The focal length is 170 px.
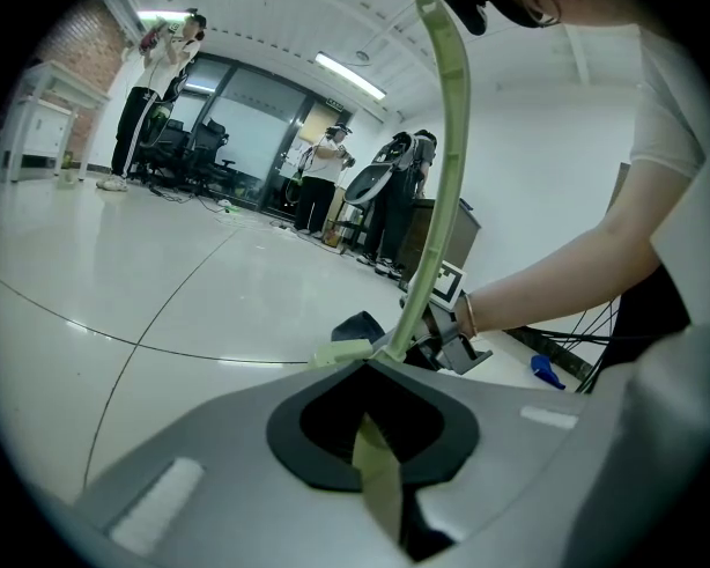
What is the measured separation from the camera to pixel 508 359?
548mm

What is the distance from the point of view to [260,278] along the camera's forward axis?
450 millimetres

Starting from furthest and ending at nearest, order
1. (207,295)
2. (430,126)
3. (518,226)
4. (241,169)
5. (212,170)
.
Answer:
1. (241,169)
2. (430,126)
3. (212,170)
4. (518,226)
5. (207,295)

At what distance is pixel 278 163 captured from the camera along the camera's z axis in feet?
8.48

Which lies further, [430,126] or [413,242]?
[430,126]

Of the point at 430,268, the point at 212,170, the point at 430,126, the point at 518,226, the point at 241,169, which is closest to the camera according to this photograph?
the point at 430,268

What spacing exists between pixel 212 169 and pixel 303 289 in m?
2.36

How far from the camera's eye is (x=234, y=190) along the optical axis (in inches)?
97.26

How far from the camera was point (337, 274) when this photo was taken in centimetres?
80.1

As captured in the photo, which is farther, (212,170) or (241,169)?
(241,169)

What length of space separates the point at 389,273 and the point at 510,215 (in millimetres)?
1188

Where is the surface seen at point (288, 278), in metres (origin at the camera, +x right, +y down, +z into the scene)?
(-0.211, -0.018, 0.535)

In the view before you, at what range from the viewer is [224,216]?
1090 millimetres

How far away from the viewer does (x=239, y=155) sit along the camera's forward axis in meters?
2.25

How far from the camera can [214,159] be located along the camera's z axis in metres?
1.71

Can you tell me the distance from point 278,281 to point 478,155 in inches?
88.79

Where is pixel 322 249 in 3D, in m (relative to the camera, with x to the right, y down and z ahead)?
(-0.273, -0.287, 1.411)

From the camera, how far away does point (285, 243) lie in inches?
40.40

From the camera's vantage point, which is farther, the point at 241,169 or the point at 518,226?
the point at 241,169

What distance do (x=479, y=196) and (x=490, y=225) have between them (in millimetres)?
351

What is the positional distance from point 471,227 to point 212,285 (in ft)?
5.58

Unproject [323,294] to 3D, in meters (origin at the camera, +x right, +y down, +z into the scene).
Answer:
(-0.096, 0.032, 0.519)

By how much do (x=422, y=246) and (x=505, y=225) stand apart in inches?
31.07
